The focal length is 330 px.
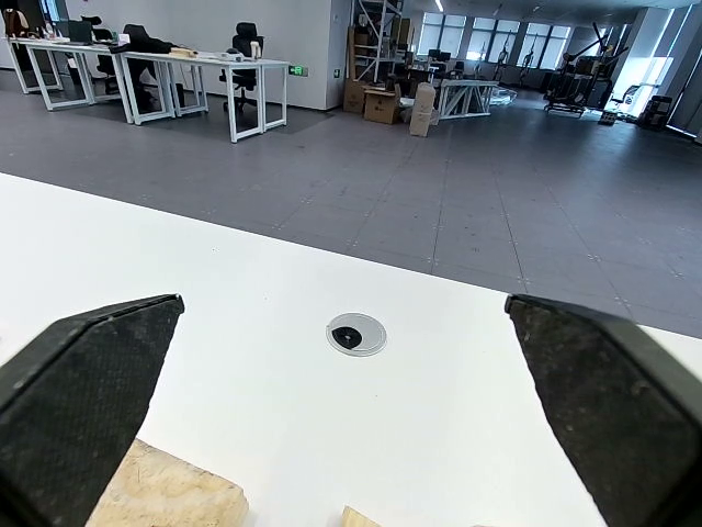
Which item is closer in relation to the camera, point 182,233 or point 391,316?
point 391,316

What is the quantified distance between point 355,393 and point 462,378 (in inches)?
3.76

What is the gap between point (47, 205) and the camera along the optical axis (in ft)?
1.565

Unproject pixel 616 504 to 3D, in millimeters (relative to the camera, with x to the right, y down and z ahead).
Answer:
(46, 37, 56)

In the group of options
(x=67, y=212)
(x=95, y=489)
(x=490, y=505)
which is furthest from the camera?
(x=67, y=212)

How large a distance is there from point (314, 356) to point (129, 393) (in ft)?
0.734

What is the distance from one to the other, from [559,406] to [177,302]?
3.95 inches

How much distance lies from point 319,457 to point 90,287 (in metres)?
0.296

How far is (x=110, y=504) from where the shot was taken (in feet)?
0.551

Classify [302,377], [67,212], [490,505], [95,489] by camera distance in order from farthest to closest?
[67,212] → [302,377] → [490,505] → [95,489]

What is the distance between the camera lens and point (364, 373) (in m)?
0.284

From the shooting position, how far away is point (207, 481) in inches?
7.16

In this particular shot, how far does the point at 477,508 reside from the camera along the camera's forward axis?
0.680 ft

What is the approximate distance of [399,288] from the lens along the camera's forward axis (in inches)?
15.26

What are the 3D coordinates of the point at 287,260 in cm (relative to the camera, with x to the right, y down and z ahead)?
(-7.3, -3.0, 41.4)

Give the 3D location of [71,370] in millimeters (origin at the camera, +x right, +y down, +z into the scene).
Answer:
(-49, 15, 59)

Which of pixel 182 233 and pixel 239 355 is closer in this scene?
pixel 239 355

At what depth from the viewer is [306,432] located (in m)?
0.237

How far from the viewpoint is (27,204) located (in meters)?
0.475

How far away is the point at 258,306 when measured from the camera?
34.1cm

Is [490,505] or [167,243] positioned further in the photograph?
[167,243]

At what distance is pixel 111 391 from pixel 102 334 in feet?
0.040

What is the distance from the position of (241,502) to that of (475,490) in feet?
0.477
